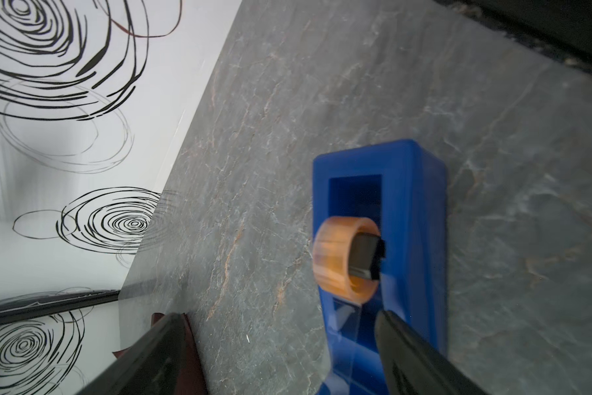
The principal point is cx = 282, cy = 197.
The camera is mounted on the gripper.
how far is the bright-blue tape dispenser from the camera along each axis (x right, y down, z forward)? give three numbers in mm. (58, -2, 98)
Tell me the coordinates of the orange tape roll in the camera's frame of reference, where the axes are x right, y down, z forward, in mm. (26, 28, 111)
